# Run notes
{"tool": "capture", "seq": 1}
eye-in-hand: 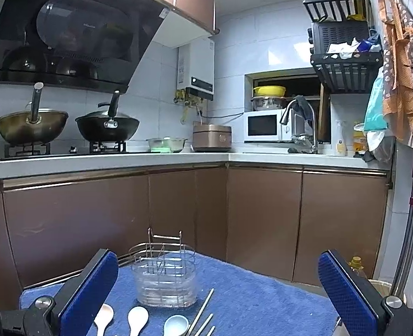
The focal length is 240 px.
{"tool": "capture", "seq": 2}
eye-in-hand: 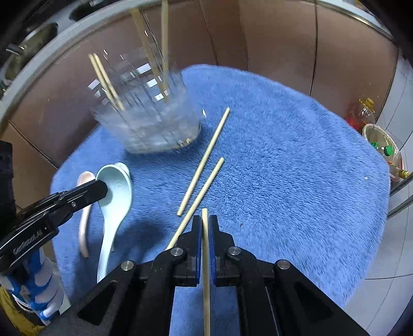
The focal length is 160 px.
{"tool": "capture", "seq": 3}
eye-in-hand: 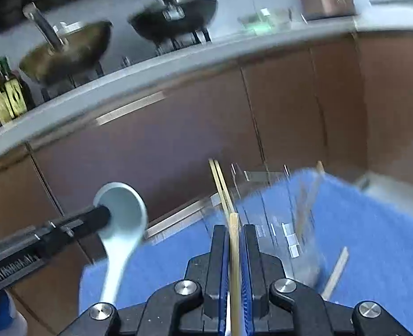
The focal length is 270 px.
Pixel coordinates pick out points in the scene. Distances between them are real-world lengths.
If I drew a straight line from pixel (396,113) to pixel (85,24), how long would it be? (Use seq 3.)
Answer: about 45.3 inches
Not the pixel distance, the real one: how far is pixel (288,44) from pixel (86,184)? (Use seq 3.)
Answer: about 27.2 inches
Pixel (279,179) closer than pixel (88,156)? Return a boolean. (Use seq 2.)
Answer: true
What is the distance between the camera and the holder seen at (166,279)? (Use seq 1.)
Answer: about 18.3 inches
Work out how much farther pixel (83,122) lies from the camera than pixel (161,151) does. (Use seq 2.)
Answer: about 6.1 inches
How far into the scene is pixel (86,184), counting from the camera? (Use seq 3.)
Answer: about 23.2 inches
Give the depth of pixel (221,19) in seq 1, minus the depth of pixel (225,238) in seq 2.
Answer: 76.1 inches
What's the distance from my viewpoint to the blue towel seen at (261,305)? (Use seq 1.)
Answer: about 19.0 inches
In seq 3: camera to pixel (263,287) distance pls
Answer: about 3.2 inches
